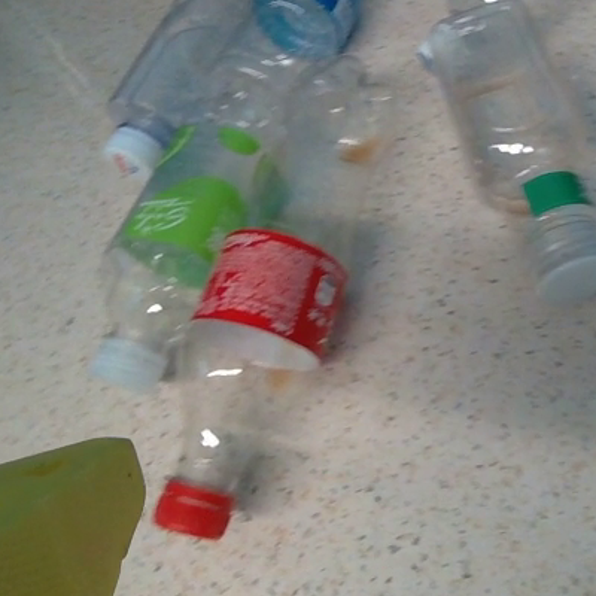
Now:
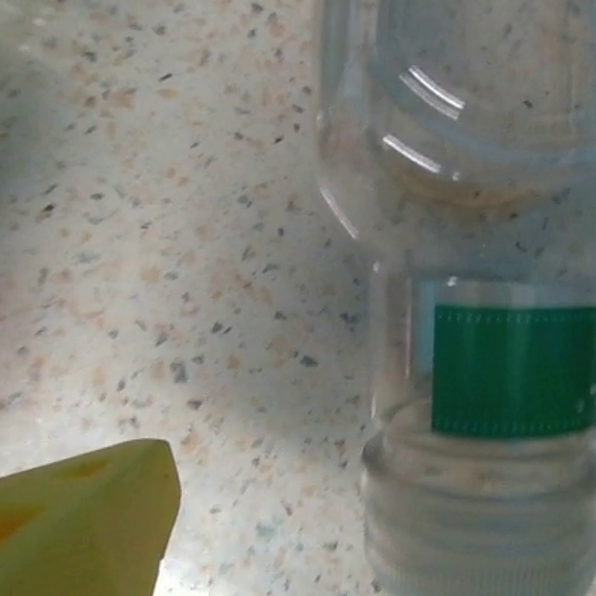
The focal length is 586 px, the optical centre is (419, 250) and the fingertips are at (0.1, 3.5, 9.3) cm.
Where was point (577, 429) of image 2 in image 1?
[582, 203]
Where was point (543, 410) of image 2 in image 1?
[565, 196]
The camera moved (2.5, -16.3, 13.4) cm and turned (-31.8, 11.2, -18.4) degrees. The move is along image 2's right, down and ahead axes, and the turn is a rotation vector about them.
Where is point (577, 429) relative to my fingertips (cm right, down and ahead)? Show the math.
In image 1: (582, 203)
Lens distortion: small
Corrected for the turn = (582, 203) rotated by (31.8, -11.2, 18.4) degrees = (548, -115)
Disparity in y = -115 − 429 = -544 px
Pixels from centre = -115 − 250 = -365 px
Depth = (focal length × move down − pixels from centre × move ahead) / disparity = (586 × (-16.3) − (-365) × 13.4) / (-544) = (-9551.8 − (-4891)) / (-544) = -4660.8 / (-544) = 8.6 cm
Right of the camera = (x − centre x) × depth / focal length = (577 − 419) × 8.6 / 586 = 2.3 cm
Down from the camera = (y − centre y) × depth / focal length = (429 − 250) × 8.6 / 586 = 2.6 cm
From the fingertips = (right, down, depth) − fingertips = (2.3, 2.6, 8.6) − (0.1, 3.5, 9.3) = (2.2, -0.9, -0.7) cm
Between the fingers? maybe
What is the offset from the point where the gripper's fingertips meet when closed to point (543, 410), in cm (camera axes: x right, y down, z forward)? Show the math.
In image 1: (565, 196)
Lens distortion: small
Corrected for the turn = (565, 196) rotated by (31.8, -11.2, 18.4) degrees = (535, -132)
Disparity in y = -132 − 410 = -542 px
Pixels from centre = -132 − 250 = -382 px
Depth = (focal length × move down − pixels from centre × move ahead) / disparity = (586 × (-16.3) − (-382) × 13.4) / (-542) = (-9551.8 − (-5118.8)) / (-542) = -4433 / (-542) = 8.2 cm
Right of the camera = (x − centre x) × depth / focal length = (543 − 419) × 8.2 / 586 = 1.7 cm
Down from the camera = (y − centre y) × depth / focal length = (410 − 250) × 8.2 / 586 = 2.2 cm
From the fingertips = (right, down, depth) − fingertips = (1.7, 2.2, 8.2) − (0.1, 3.5, 9.3) = (1.6, -1.3, -1.1) cm
Between the fingers? maybe
